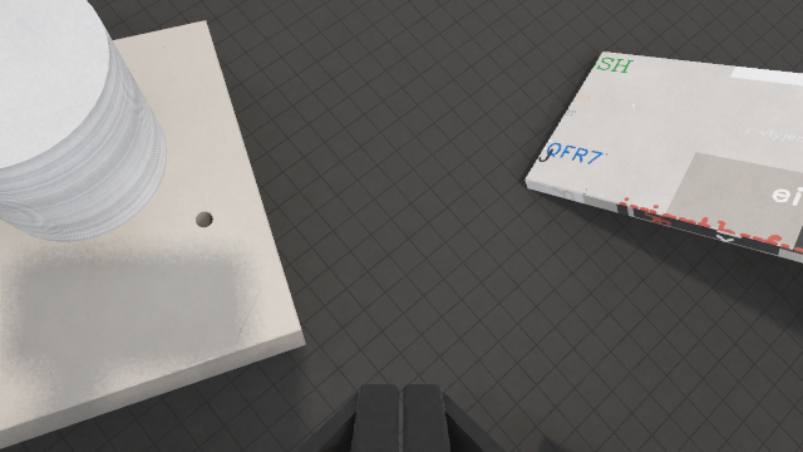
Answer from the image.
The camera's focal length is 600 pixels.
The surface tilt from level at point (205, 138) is 0 deg.
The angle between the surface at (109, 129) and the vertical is 0 deg.
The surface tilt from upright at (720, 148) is 56 deg.
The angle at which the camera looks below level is 71 deg.
